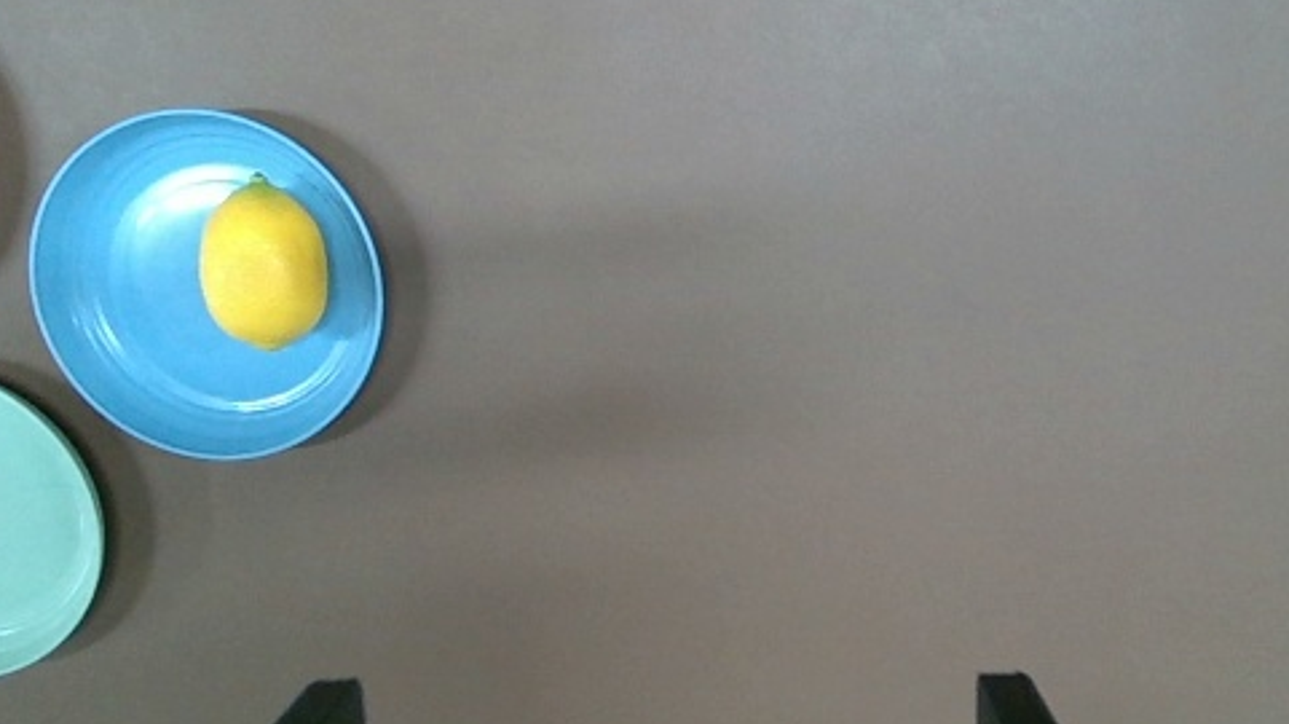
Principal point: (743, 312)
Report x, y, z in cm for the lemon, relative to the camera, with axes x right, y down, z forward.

(-24.3, -2.6, 52.4)

